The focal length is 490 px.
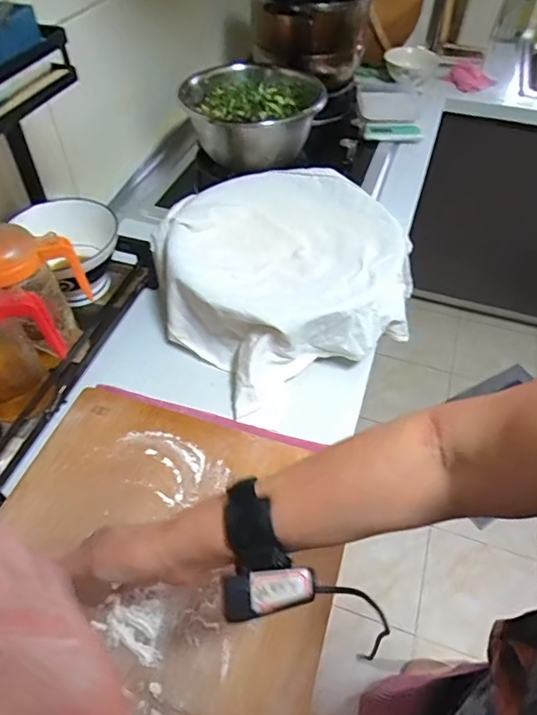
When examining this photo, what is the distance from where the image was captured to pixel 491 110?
1385 millimetres

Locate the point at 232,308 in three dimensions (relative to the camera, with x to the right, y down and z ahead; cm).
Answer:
(-4.9, -6.6, 65.7)

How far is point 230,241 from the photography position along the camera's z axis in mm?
771

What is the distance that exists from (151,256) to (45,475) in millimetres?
379

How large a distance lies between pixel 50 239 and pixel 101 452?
269 mm

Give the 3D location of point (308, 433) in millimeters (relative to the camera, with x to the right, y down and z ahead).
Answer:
(71, 134, 861)

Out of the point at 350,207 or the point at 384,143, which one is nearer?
the point at 350,207

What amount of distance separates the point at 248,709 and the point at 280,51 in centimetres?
118.2

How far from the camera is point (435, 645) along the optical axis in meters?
1.26

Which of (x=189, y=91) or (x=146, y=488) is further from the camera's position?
(x=189, y=91)

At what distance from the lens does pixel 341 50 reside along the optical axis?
1.12 metres

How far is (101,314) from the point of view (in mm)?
740

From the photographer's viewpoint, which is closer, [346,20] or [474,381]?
[346,20]

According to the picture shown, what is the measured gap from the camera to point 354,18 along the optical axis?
106.4 cm

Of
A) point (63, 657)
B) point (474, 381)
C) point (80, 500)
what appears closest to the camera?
point (63, 657)

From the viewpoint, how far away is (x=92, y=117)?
3.281ft

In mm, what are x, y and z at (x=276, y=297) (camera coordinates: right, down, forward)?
(11, -85, 687)

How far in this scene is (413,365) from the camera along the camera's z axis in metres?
1.86

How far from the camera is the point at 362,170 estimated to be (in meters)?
1.15

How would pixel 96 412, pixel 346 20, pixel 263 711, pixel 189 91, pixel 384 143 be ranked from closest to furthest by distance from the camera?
1. pixel 263 711
2. pixel 96 412
3. pixel 189 91
4. pixel 346 20
5. pixel 384 143

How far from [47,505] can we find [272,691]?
317mm

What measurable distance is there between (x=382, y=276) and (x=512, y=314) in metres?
1.55

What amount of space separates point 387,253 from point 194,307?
304 mm
